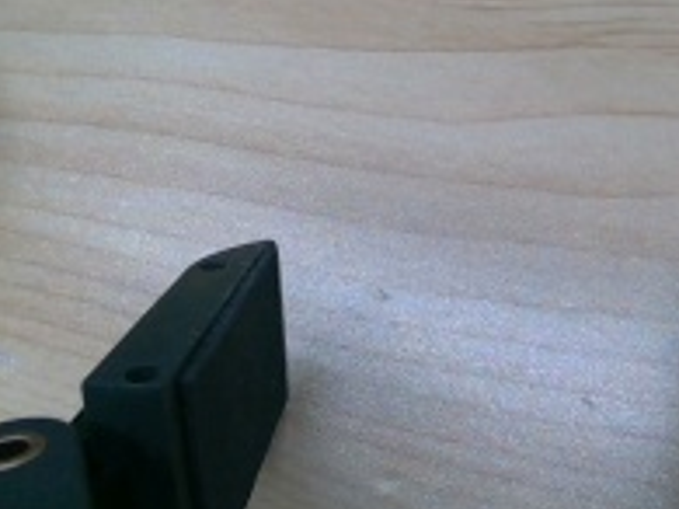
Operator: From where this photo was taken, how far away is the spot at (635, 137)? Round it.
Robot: It's roughly 0.12 m from the lens.
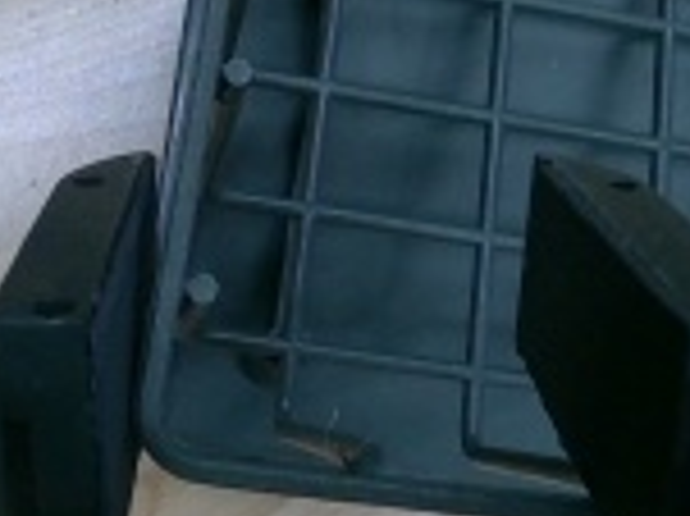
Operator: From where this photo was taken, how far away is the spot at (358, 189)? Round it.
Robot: It's roughly 0.18 m from the lens.
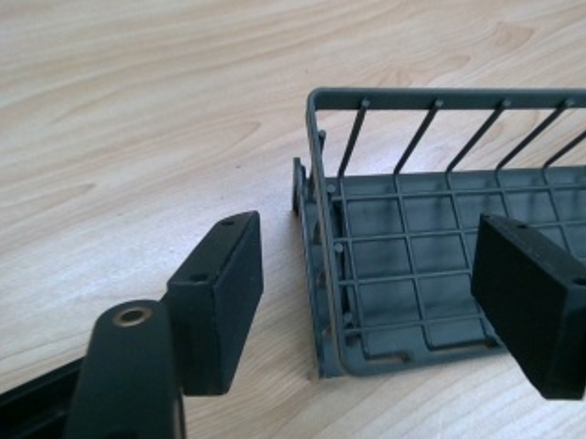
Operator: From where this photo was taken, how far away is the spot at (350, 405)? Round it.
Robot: It's roughly 0.19 m from the lens.
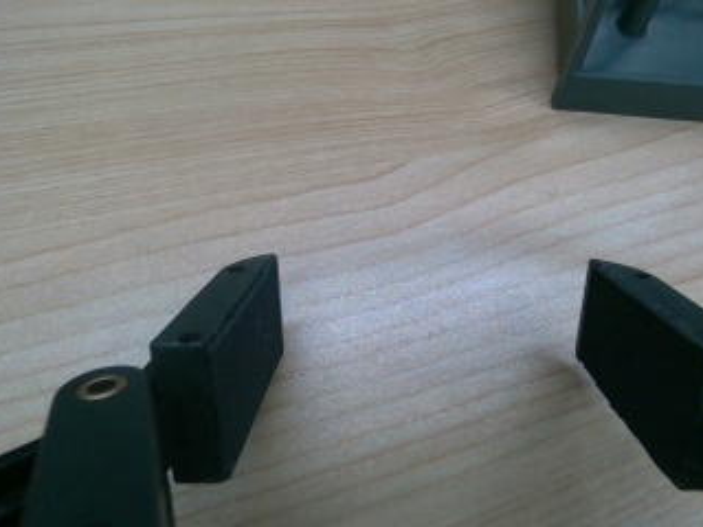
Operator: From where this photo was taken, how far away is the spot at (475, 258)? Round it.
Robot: It's roughly 0.12 m from the lens.
